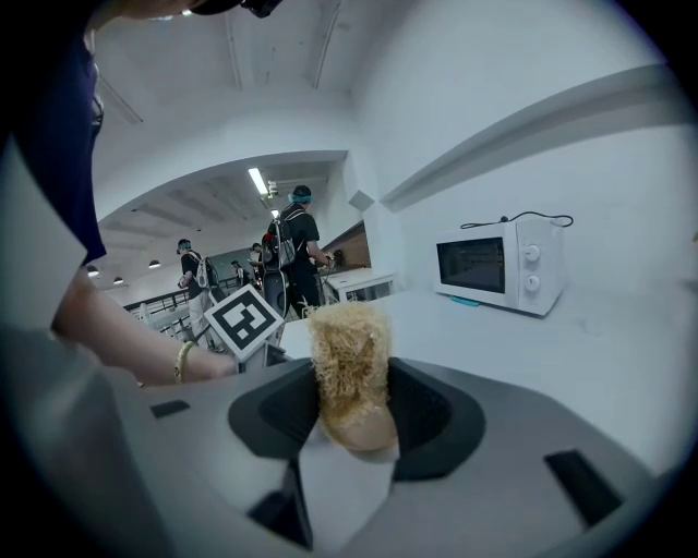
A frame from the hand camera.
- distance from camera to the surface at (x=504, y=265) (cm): 36
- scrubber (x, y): (x=349, y=365)
